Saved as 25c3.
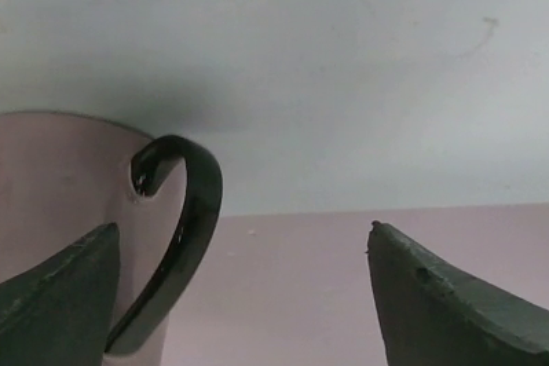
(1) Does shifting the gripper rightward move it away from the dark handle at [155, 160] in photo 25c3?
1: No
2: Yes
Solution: 2
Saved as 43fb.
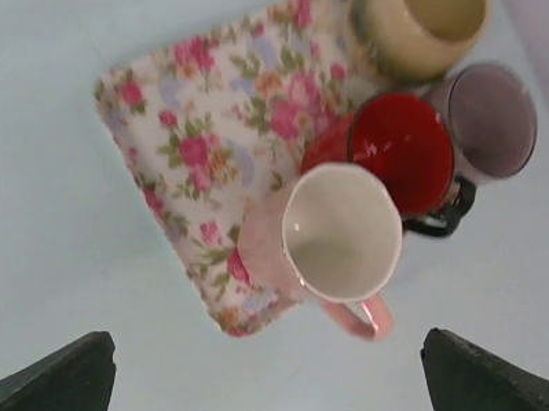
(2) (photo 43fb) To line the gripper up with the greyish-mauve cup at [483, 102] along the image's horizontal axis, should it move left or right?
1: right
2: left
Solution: 1
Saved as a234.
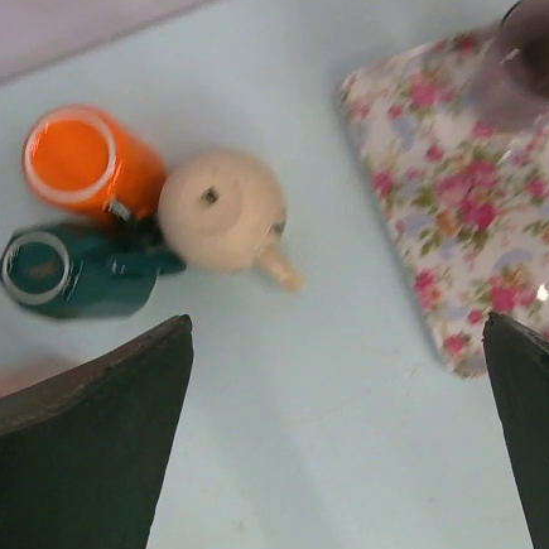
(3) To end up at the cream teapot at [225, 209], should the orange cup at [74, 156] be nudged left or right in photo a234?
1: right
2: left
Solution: 1
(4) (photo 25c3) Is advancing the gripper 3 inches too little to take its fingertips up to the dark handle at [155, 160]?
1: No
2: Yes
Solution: 1
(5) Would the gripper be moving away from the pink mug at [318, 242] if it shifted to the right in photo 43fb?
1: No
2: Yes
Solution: 1
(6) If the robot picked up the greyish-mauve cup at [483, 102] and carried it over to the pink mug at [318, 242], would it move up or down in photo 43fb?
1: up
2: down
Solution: 2
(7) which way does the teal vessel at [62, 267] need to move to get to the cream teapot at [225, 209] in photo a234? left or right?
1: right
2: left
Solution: 1
